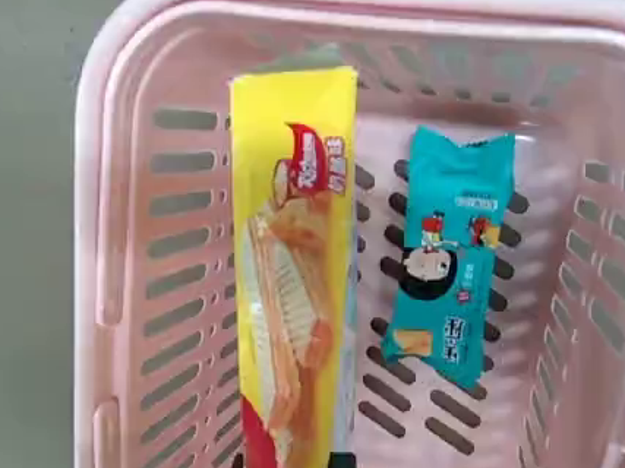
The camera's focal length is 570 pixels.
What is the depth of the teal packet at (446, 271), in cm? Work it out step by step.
Physical size ≈ 11.2 cm
Endpoints: (433, 366), (465, 146)
Size in pixels = √((465 - 433)² + (366 - 146)²) = 222 px
Depth = focal length · physical size / size in pixels = 570 · 11.2 / 222 = 28.8 cm
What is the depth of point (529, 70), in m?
0.184
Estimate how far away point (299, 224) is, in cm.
12.8
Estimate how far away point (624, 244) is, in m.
0.193
